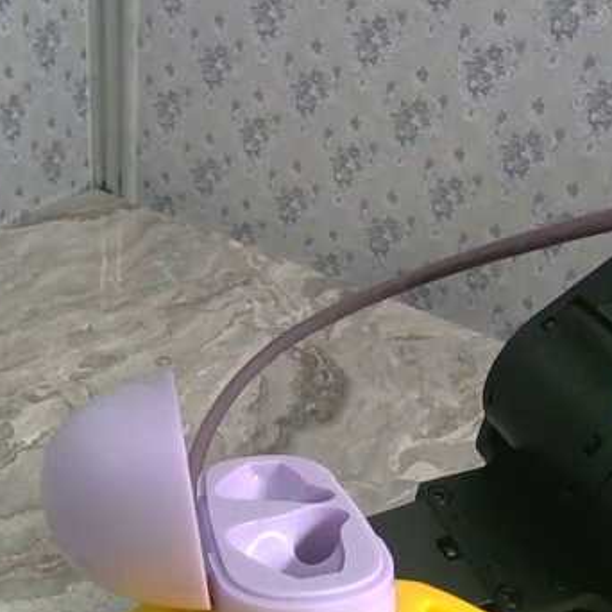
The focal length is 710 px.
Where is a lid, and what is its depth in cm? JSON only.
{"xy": [117, 475], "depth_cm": 7.1}
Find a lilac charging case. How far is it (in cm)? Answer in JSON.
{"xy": [269, 544], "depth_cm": 8.4}
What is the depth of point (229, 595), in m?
0.073
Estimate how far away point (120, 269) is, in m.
0.710
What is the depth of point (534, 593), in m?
0.190
